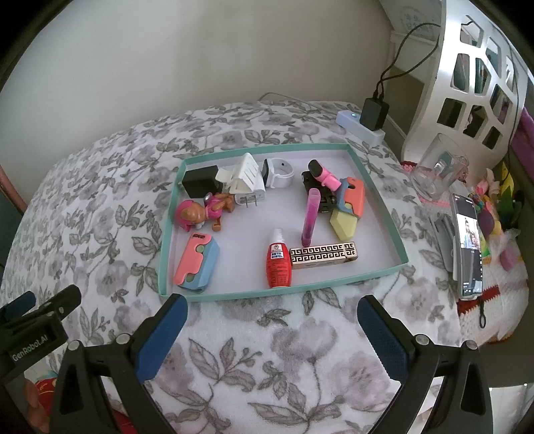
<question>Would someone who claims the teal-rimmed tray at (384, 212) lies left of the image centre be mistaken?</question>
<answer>Yes</answer>
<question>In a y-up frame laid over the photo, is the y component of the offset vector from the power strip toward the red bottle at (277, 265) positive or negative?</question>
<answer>Negative</answer>
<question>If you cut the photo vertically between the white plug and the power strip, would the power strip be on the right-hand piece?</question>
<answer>Yes</answer>
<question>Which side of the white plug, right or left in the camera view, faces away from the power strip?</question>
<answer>Left</answer>
